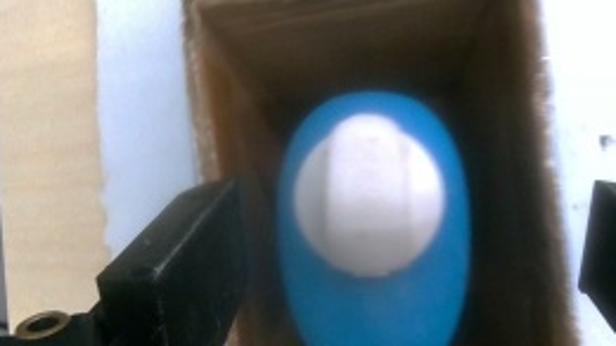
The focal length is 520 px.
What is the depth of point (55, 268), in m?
0.33
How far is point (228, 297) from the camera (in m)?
0.10
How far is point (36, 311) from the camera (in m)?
0.33
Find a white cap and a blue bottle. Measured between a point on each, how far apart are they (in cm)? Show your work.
White cap: at (368, 190), depth ≈ 10.9 cm
Blue bottle: at (375, 247), depth ≈ 11.0 cm
Difference across the image ≈ 1.2 cm
Depth difference = 11.0 - 10.9 = 0.1 cm
Total distance = √(difference across the image² + depth difference²) = √(1.2² + 0.1²) = 1.2 cm
